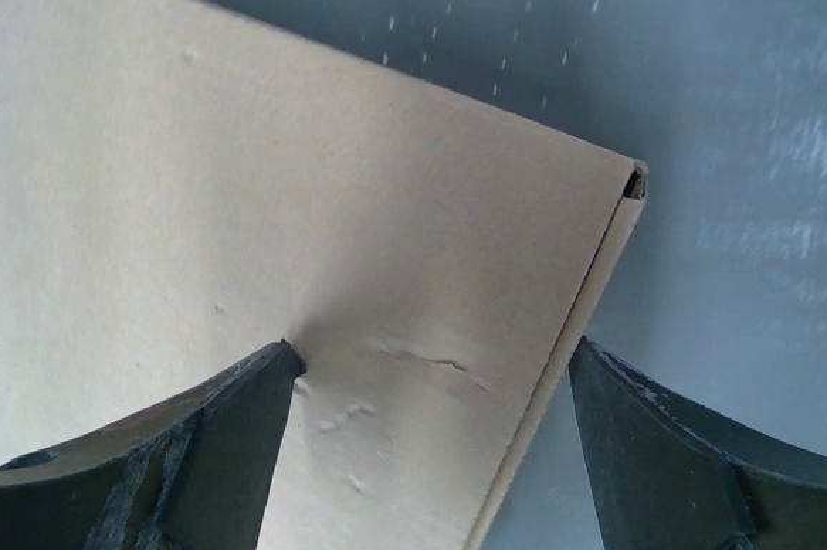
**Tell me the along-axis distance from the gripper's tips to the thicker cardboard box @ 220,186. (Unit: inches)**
About 1.4 in, forward only.

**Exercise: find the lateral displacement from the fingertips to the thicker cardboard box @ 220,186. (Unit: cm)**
Should be 5.7 cm to the left.

